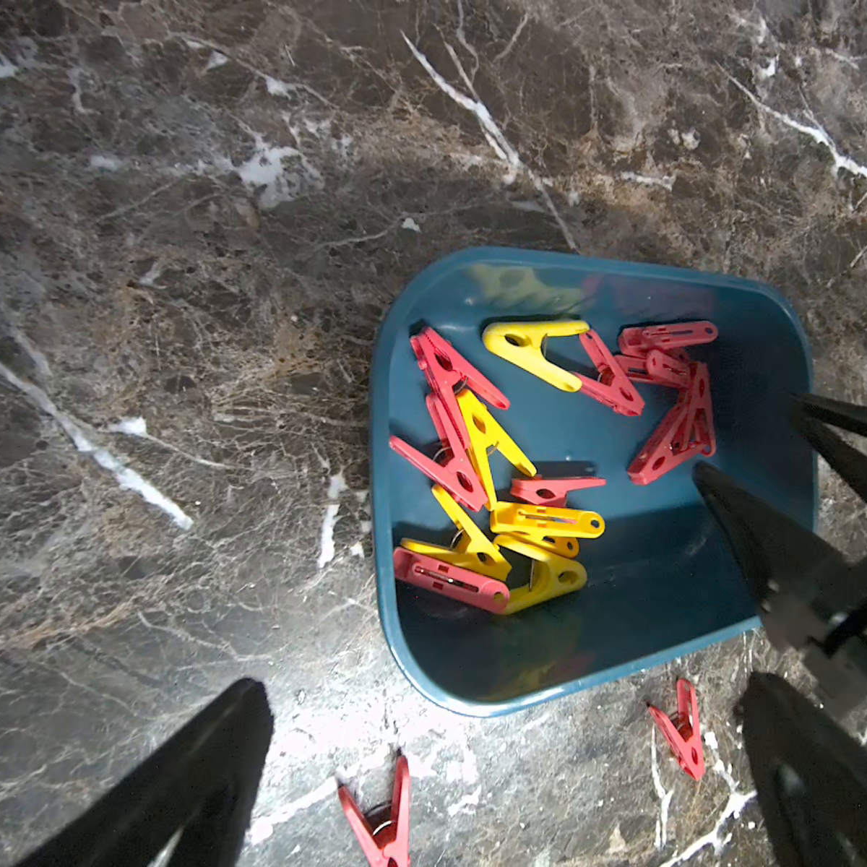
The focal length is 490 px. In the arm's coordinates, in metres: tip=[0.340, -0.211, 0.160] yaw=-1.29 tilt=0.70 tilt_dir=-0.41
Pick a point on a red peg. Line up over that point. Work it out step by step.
Red peg: pixel (542, 492)
Spot straight below the gripper: (392, 593)
Gap right in the image ≈ 0.095 m
Gap up in the image ≈ 0.024 m
Image right, in the arm's axes = (cos(yaw), sin(yaw)) = (cos(-1.29), sin(-1.29)) = (0.277, -0.961)
Image up, in the arm's axes = (-sin(yaw), cos(yaw)) = (0.961, 0.277)
Move = gap right × image right + gap up × image up = 0.095 × (0.277, -0.961) + 0.024 × (0.961, 0.277) = (0.049, -0.085) m
Target = tip + move = (0.340, -0.211) + (0.049, -0.085) = (0.389, -0.296) m
Length of the move = √(0.049² + (-0.085)²) = 0.098 m
Lined up before moving (within 0.02 m)? 0.098 ≥ 0.02, so no
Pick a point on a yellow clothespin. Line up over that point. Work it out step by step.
Yellow clothespin: pixel (514, 341)
Spot straight below the gripper: (392, 593)
Gap right in the image ≈ 0.077 m
Gap up in the image ≈ 0.097 m
Image right, in the arm's axes = (cos(yaw), sin(yaw)) = (cos(-1.29), sin(-1.29)) = (0.277, -0.961)
Image up, in the arm's axes = (-sin(yaw), cos(yaw)) = (0.961, 0.277)
Move = gap right × image right + gap up × image up = 0.077 × (0.277, -0.961) + 0.097 × (0.961, 0.277) = (0.115, -0.047) m
Target = tip + move = (0.340, -0.211) + (0.115, -0.047) = (0.455, -0.258) m
Length of the move = √(0.115² + (-0.047)²) = 0.124 m
Lined up before moving (within 0.02 m)? 0.124 ≥ 0.02, so no
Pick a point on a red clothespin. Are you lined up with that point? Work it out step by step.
Red clothespin: pixel (678, 727)
Spot straight below the gripper: (392, 593)
Gap right in the image ≈ 0.198 m
Gap up in the image ≈ -0.119 m
Image right, in the arm's axes = (cos(yaw), sin(yaw)) = (cos(-1.29), sin(-1.29)) = (0.277, -0.961)
Image up, in the arm's axes = (-sin(yaw), cos(yaw)) = (0.961, 0.277)
Move = gap right × image right + gap up × image up = 0.198 × (0.277, -0.961) + (-0.119) × (0.961, 0.277) = (-0.060, -0.223) m
Target = tip + move = (0.340, -0.211) + (-0.060, -0.223) = (0.280, -0.434) m
Length of the move = √((-0.060)² + (-0.223)²) = 0.231 m
Lined up (within 0.02 m)? 0.231 ≥ 0.02, so no
